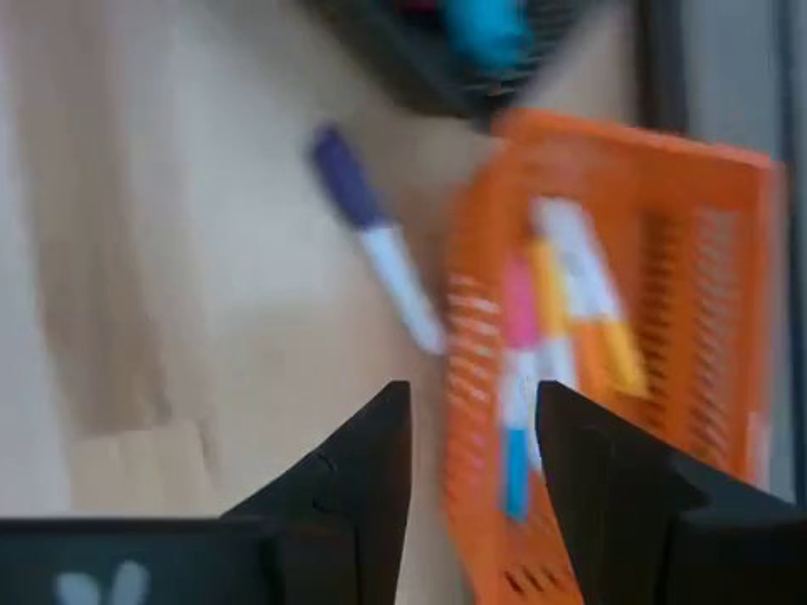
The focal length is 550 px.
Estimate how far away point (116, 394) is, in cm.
16.5
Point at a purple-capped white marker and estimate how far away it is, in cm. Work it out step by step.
Position in the image: (350, 192)
Endpoints: (317, 132), (444, 347)
Size in pixels = √((444 − 317)² + (347 − 132)²) = 250 px
True size ≈ 8.7 cm
Depth = focal length × true size ÷ size in pixels = 550 × 8.7 ÷ 250 = 19.1 cm
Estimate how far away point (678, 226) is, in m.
0.22
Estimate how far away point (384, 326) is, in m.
0.20
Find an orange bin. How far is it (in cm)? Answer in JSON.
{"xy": [676, 194], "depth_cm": 21.1}
